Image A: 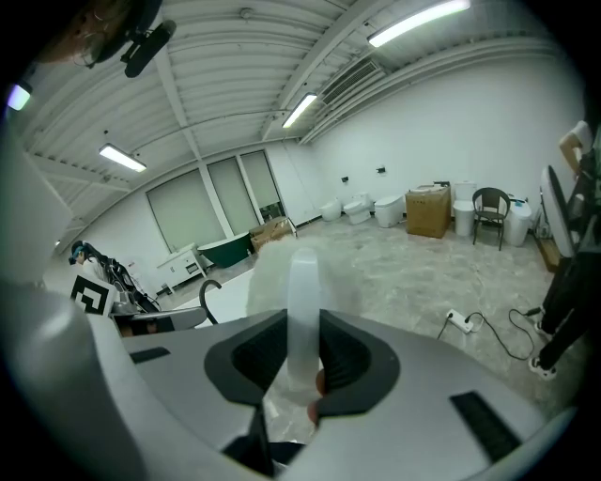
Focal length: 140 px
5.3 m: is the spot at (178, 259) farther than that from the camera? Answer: Nope
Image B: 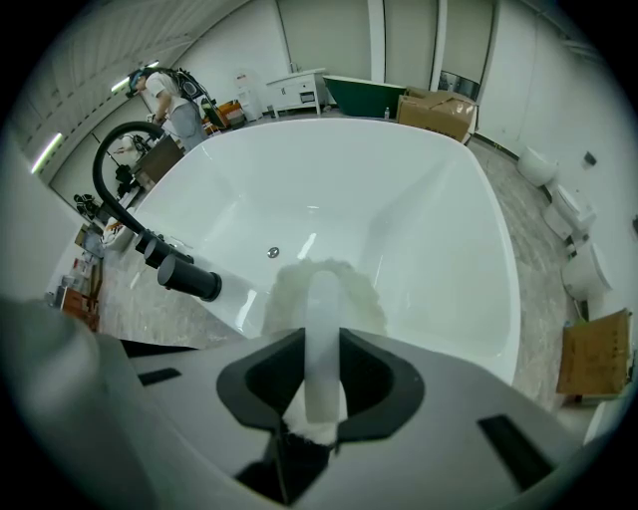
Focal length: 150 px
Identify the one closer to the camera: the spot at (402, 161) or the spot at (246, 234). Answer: The spot at (402, 161).
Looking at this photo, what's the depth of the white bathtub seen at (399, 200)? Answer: 0.62 m, roughly.
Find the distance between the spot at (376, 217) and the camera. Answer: Roughly 0.74 m.
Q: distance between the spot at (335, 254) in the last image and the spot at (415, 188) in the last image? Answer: Straight line: 0.47 m.
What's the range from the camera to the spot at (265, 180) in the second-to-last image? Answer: Somewhere near 3.95 m.
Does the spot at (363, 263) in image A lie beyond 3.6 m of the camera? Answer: Nope
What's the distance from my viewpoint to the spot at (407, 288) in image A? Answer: Looks like 1.16 m.
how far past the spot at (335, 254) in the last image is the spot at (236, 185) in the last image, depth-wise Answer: Roughly 0.17 m farther from the camera.
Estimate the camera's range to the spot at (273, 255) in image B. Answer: About 0.78 m.
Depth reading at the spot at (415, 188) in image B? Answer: Roughly 0.54 m.
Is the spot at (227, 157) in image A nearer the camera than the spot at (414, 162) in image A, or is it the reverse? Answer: That would be the spot at (414, 162) in image A.
